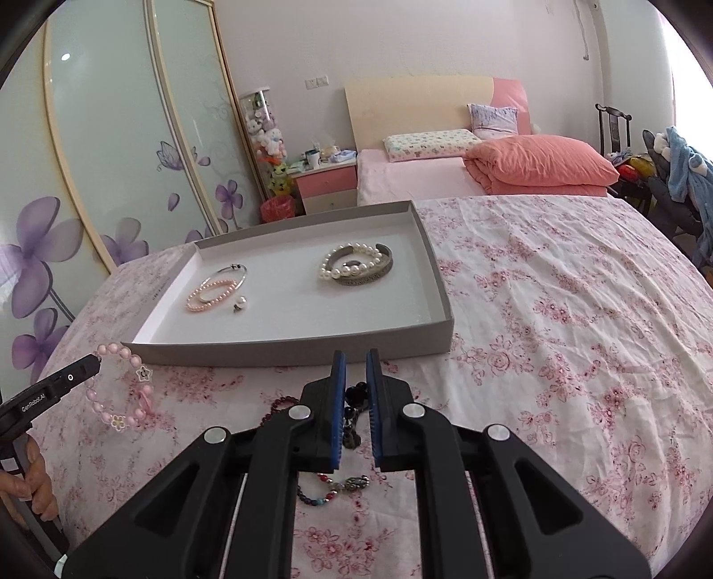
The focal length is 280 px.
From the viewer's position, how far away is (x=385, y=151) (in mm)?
1818

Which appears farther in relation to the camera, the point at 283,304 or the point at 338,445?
the point at 283,304

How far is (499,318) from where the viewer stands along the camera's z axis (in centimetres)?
20.3

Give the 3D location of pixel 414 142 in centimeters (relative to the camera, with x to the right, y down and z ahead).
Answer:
(38.8, -97.6, 161.4)

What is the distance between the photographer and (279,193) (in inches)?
80.76

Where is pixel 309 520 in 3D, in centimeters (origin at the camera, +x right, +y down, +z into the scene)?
(-2.6, 13.2, 11.4)

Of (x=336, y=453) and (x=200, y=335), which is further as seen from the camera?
(x=200, y=335)

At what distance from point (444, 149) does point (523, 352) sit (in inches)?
66.76

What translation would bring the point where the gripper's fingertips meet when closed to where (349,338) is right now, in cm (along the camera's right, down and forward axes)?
(-0.5, -0.5, 4.7)

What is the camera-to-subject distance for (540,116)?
64.91 inches

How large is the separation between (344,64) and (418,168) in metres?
1.117

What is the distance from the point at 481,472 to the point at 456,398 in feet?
0.349

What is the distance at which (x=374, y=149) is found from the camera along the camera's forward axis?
188.9 cm

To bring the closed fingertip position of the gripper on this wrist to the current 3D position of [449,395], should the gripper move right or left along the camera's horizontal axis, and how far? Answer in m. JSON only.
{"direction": "right", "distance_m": 0.061}

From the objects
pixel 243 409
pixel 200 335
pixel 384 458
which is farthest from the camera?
pixel 200 335

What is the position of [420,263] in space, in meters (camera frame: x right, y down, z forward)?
(0.065, -0.025, 0.270)

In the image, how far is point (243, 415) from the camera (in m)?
0.177

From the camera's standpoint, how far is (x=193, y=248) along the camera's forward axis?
0.363 m

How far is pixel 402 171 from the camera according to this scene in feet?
4.724

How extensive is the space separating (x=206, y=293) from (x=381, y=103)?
2.016m

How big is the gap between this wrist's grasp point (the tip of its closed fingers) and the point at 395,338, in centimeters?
5.4

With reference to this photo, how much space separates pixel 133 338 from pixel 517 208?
1.735 ft

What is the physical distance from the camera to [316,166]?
6.027 ft

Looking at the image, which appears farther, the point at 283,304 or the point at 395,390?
the point at 283,304

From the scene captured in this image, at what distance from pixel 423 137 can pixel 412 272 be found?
1.794m

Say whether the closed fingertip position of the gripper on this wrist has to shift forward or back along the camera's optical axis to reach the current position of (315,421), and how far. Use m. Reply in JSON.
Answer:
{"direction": "back", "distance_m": 0.051}

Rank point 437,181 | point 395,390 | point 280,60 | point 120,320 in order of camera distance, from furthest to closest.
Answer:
point 280,60, point 437,181, point 120,320, point 395,390
